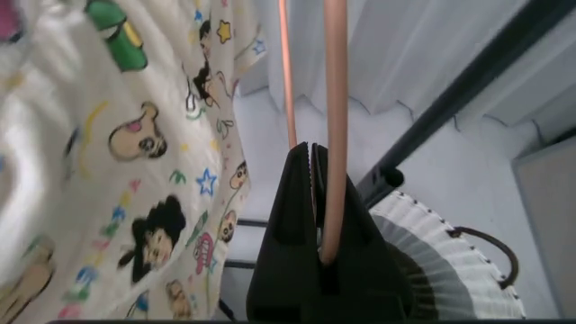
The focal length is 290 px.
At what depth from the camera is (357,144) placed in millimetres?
1217

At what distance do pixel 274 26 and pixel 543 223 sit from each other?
1.235 meters

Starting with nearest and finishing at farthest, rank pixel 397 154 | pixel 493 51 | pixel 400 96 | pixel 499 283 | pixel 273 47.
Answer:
pixel 493 51 < pixel 397 154 < pixel 499 283 < pixel 273 47 < pixel 400 96

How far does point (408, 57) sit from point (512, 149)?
0.716 metres

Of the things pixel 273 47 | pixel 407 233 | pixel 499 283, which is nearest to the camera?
pixel 499 283

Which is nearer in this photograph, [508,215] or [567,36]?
[567,36]

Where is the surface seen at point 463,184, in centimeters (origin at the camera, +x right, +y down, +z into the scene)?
(74.2, 9.9, 120.4)

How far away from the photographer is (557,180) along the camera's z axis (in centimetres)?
106.7

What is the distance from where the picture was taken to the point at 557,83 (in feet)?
3.515

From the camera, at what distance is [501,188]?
47.57 inches

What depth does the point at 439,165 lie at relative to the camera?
4.010ft

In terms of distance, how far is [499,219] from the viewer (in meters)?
1.164

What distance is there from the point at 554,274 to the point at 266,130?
3.927ft

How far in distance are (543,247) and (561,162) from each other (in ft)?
1.072

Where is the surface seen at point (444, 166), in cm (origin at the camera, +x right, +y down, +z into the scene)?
(67.1, 2.3, 122.2)

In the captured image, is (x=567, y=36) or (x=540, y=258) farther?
(x=540, y=258)

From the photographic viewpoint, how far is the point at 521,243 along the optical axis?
3.727ft

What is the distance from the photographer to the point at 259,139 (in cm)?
118.8

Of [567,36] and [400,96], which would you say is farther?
[400,96]

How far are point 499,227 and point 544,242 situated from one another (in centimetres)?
14.9

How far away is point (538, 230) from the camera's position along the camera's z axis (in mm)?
1109

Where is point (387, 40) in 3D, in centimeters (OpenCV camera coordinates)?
(33.4, -39.5, 95.1)

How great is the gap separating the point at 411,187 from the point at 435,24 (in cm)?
61.0
